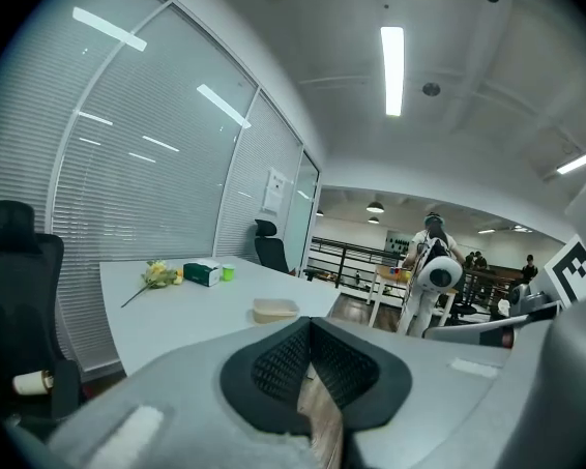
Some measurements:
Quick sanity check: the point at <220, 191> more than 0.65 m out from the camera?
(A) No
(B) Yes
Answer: (B)
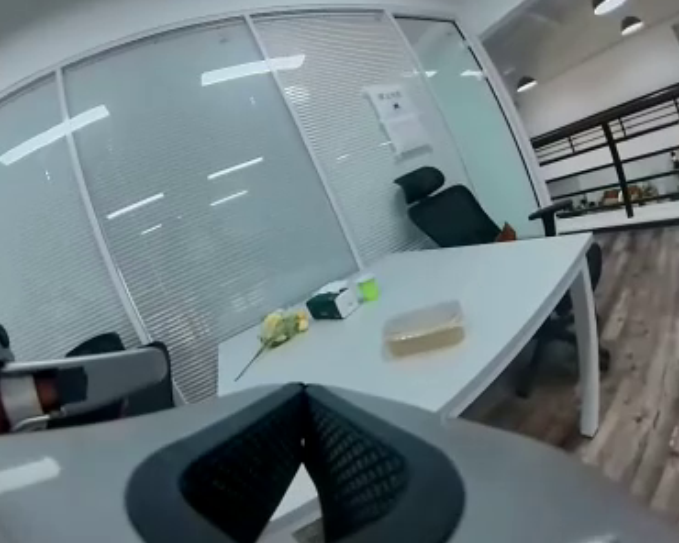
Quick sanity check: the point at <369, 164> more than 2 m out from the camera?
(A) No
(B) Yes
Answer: (A)
